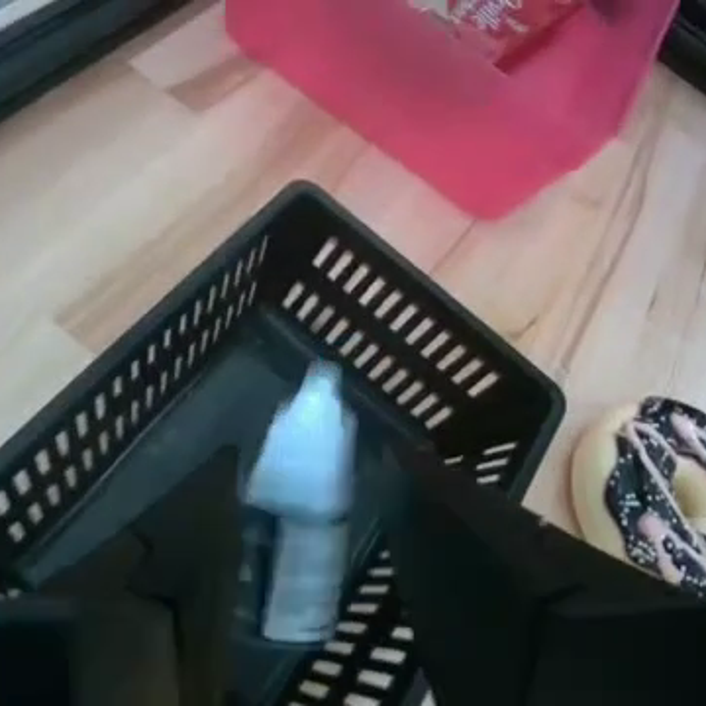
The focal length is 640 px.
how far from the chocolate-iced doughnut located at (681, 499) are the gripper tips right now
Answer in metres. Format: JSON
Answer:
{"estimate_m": 0.202}
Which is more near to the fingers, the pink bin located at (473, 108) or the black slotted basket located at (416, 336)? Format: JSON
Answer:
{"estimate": "black slotted basket"}
